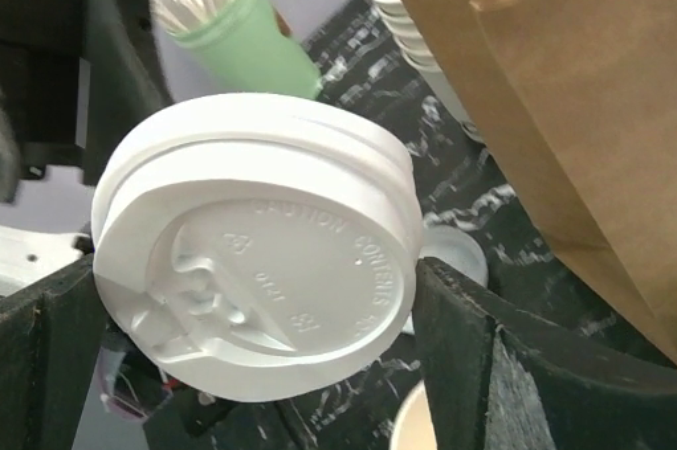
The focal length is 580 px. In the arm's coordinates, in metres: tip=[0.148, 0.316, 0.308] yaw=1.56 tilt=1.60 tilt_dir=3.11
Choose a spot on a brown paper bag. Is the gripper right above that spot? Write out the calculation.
Brown paper bag: pixel (627, 5)
Where the gripper would land: (256, 268)
Gap right in the picture ≈ 0.107 m
Gap up in the picture ≈ 0.051 m
Picture right, in the arm's axes = (cos(yaw), sin(yaw)) = (cos(1.56), sin(1.56)) = (0.011, 1.000)
Picture up, in the arm's axes = (-sin(yaw), cos(yaw)) = (-1.000, 0.011)
Move = gap right × picture right + gap up × picture up = 0.107 × (0.011, 1.000) + 0.051 × (-1.000, 0.011) = (-0.050, 0.108) m
New position = tip + move = (0.148, 0.316) + (-0.050, 0.108) = (0.098, 0.424) m
Distance to move = √((-0.050)² + 0.108²) = 0.119 m
Lined up (within 0.02 m)? 0.119 ≥ 0.02, so no
